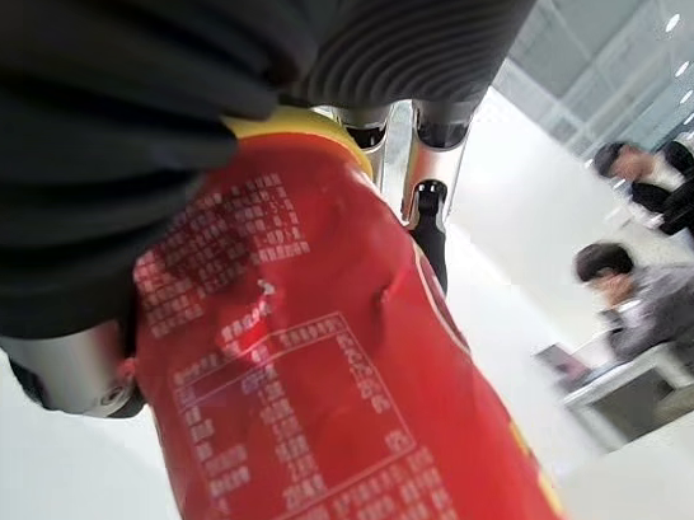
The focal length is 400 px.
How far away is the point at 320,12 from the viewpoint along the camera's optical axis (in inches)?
2.57

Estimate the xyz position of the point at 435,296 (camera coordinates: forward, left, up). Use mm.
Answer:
(89, -19, -8)

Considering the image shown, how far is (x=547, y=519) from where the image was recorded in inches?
2.61

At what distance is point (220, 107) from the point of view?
0.062 m

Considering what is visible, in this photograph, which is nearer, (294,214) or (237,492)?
(237,492)

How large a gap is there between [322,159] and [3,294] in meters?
0.066

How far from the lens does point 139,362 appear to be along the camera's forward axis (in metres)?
0.077

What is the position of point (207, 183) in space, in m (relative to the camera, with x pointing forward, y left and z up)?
(0.083, 0.029, 0.016)

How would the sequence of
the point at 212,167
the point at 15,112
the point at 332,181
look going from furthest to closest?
1. the point at 332,181
2. the point at 212,167
3. the point at 15,112

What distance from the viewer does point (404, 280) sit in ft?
0.276

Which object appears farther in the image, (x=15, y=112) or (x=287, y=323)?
(x=287, y=323)

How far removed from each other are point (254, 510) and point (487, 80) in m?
0.106

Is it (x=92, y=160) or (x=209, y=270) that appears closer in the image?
(x=92, y=160)

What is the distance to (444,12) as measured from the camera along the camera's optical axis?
7.4 cm

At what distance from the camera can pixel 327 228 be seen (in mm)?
84

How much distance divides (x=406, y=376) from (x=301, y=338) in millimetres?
20

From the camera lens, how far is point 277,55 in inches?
2.49

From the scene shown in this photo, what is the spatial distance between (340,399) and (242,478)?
21mm

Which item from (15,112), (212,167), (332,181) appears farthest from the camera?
(332,181)

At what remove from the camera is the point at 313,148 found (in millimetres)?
95

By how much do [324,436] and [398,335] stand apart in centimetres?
2.2

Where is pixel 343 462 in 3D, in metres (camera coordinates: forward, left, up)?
(0.064, 0.001, -0.034)

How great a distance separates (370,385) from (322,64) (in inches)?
2.48
